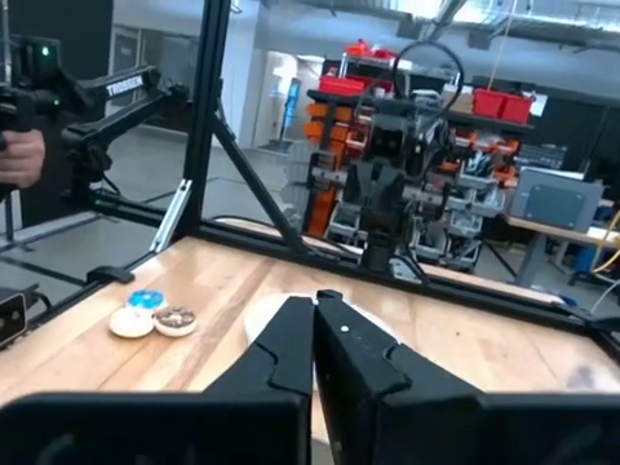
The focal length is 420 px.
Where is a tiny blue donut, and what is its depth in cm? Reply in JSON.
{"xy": [146, 299], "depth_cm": 51.2}
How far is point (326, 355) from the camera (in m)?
0.086
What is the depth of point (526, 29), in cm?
388.5
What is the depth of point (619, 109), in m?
3.451
